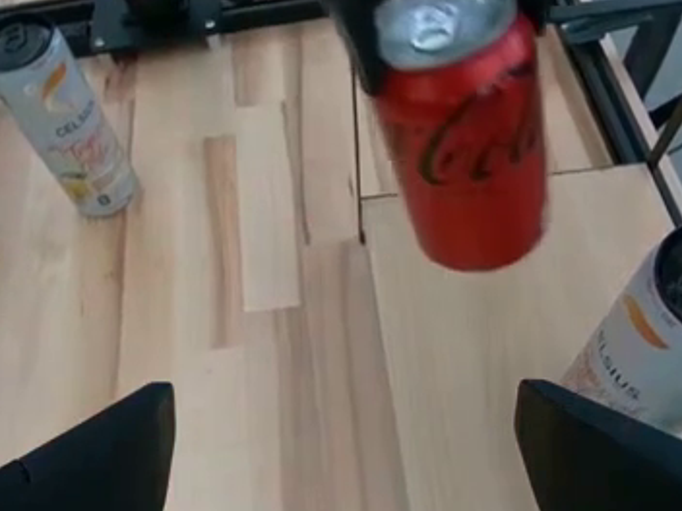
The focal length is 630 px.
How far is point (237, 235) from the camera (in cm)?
49.9
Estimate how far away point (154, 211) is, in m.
0.518
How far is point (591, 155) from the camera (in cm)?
49.5
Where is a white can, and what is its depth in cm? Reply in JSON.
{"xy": [30, 68], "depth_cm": 39.1}
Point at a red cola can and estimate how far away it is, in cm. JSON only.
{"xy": [460, 117], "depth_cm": 23.5}
